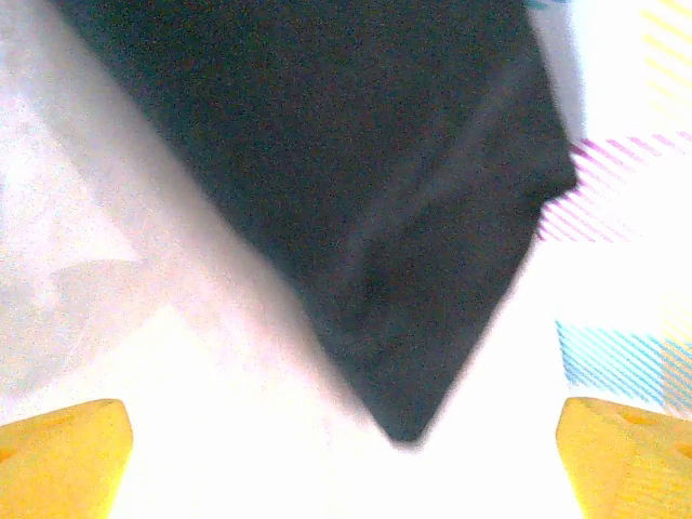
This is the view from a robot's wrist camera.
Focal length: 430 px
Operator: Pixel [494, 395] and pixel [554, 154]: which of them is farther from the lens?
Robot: Pixel [494, 395]
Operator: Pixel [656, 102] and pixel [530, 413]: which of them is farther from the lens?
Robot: Pixel [530, 413]
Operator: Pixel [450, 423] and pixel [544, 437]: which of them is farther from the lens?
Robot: Pixel [544, 437]
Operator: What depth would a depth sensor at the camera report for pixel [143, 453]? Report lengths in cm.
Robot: 14.8 centimeters
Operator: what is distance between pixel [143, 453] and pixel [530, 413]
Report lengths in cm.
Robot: 33.7 centimeters
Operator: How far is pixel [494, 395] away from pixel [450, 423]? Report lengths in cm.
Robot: 6.0 centimeters
